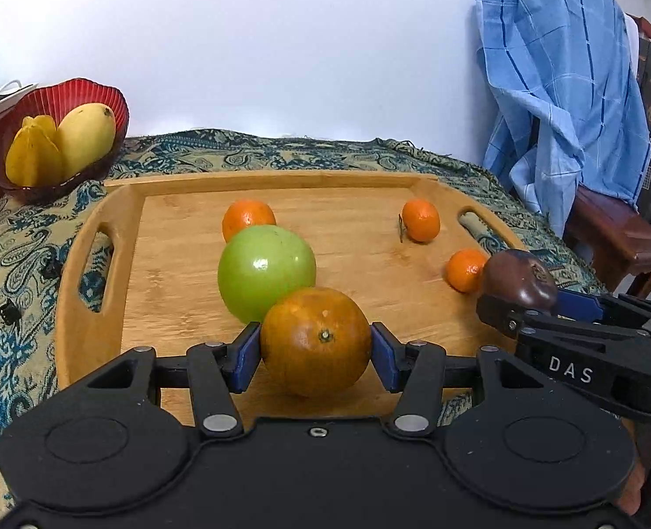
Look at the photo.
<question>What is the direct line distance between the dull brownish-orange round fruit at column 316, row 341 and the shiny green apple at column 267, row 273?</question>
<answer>5.6 cm.</answer>
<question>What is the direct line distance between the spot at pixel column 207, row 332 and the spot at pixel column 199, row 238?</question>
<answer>9.5 cm.</answer>
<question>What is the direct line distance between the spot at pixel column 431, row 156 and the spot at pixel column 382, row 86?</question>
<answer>18.7 cm.</answer>
